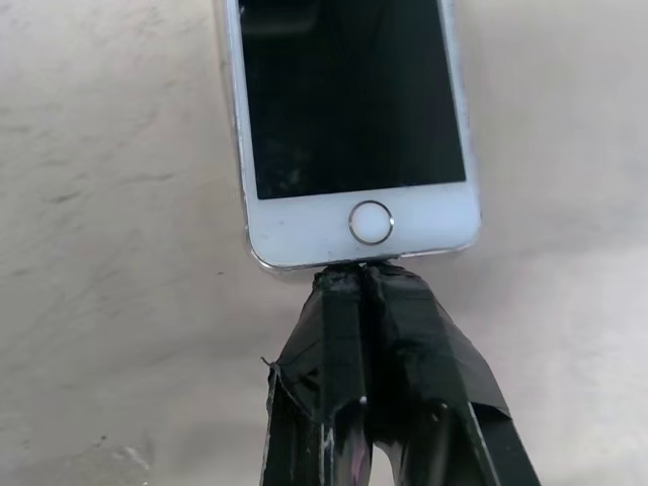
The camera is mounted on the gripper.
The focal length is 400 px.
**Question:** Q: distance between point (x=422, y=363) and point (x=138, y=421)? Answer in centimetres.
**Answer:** 8.0

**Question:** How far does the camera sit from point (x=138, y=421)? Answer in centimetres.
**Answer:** 10.2

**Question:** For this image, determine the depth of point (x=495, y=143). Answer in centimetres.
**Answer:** 11.1

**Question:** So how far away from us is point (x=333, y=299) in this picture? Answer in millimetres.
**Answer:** 74

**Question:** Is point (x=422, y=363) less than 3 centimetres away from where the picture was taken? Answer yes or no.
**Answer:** no

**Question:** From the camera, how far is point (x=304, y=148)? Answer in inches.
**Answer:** 3.9

